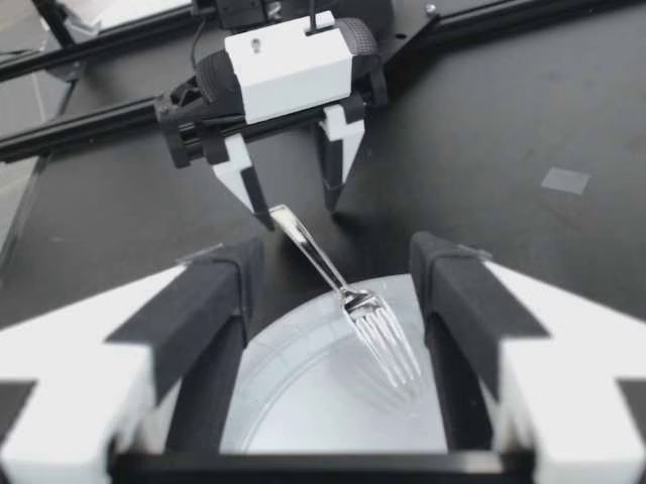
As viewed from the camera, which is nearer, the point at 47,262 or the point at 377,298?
the point at 377,298

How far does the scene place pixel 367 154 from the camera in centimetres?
53.6

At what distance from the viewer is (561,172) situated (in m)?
0.465

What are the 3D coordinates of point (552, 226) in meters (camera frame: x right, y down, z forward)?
(0.158, -0.017, 0.436)

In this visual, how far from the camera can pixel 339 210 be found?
0.501 meters

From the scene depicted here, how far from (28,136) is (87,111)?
72 millimetres

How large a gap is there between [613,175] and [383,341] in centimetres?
20.5

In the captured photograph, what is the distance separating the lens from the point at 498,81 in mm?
554

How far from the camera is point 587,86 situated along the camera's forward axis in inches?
20.41

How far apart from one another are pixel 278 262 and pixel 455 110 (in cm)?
20.4

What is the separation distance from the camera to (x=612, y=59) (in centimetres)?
53.2

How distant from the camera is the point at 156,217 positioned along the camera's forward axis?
0.557 metres

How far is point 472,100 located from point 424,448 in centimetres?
31.4

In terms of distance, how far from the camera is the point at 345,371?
39.8 centimetres

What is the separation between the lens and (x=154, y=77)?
72.1 cm

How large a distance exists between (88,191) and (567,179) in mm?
427

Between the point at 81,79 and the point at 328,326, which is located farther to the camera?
the point at 81,79

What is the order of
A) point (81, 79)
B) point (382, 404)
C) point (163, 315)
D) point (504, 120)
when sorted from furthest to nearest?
point (81, 79) → point (504, 120) → point (382, 404) → point (163, 315)

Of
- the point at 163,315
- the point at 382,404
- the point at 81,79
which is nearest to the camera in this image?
the point at 163,315

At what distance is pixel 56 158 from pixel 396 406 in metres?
0.471

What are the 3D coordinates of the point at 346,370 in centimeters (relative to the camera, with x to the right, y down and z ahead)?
(1.7, 7.4, 39.9)

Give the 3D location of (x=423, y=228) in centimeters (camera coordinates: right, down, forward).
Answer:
(7.5, -1.6, 46.6)

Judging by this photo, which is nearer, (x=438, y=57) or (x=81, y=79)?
(x=438, y=57)
